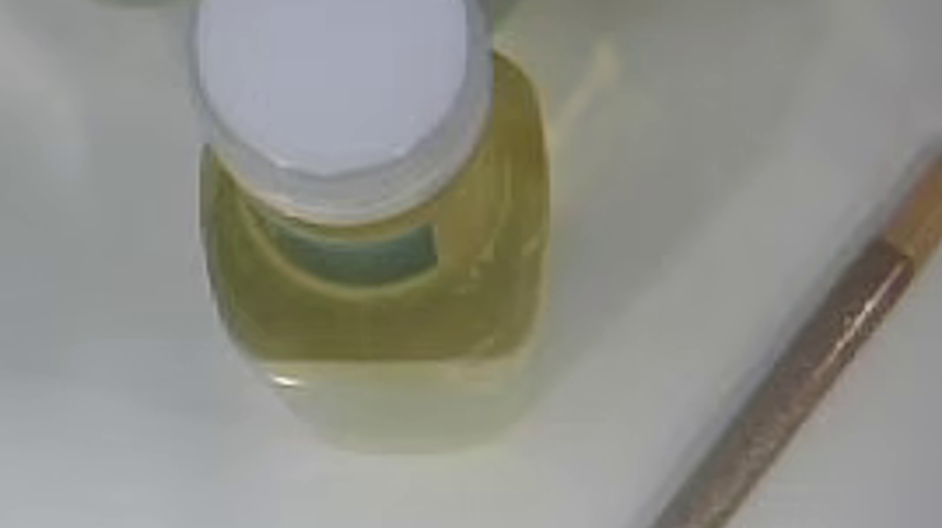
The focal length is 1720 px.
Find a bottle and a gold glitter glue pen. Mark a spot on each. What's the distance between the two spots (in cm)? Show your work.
Bottle: pixel (372, 131), depth: about 22.6 cm
Gold glitter glue pen: pixel (870, 288), depth: about 41.6 cm
Offset across the image: about 11.2 cm
Depth offset = 41.6 - 22.6 = 19.0 cm
Distance = sqrt(offset across the image^2 + depth offset^2) = sqrt(11.2^2 + 19.0^2) = 22.1 cm
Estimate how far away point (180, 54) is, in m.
0.437
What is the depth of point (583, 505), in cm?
42.1
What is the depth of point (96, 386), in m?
0.428
